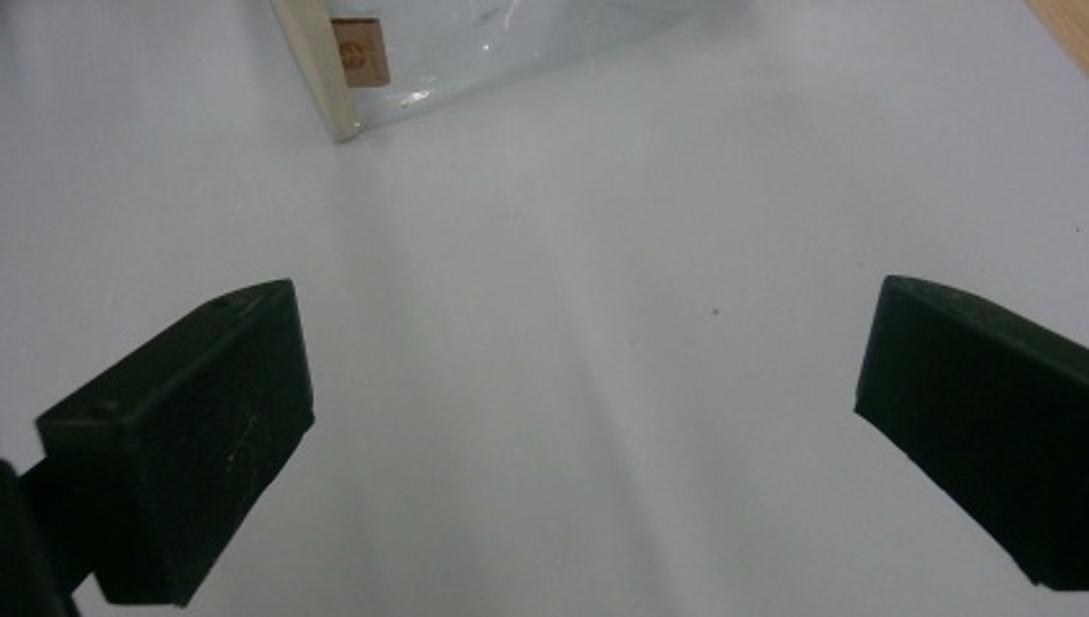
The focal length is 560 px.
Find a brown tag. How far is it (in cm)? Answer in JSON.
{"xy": [360, 42], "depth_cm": 21.1}
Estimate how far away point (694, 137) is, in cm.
25.4
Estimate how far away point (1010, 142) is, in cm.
25.2
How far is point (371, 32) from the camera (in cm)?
20.8
